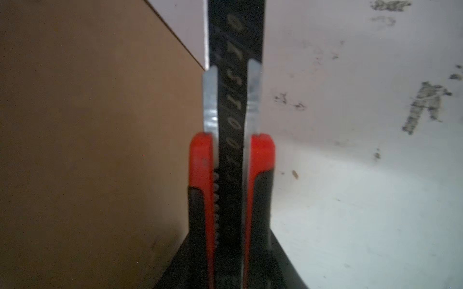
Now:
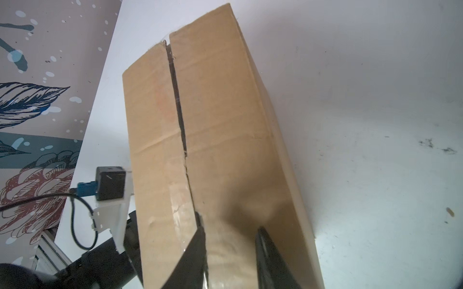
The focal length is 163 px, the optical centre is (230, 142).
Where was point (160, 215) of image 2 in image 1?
moved
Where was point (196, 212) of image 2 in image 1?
moved
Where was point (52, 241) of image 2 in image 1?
out of view
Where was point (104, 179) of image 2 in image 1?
moved
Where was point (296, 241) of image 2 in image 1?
moved
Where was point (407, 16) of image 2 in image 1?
out of view
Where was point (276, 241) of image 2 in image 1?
moved
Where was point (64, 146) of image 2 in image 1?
out of view
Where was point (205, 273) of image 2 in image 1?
moved
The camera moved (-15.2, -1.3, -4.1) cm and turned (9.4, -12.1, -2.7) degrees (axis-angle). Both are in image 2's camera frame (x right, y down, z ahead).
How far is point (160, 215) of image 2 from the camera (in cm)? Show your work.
In image 1: it moved, so can't triangulate
Depth by eye: about 12.8 cm
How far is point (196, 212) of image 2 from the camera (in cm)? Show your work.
In image 1: it moved, so can't triangulate
Depth by eye: about 11.6 cm
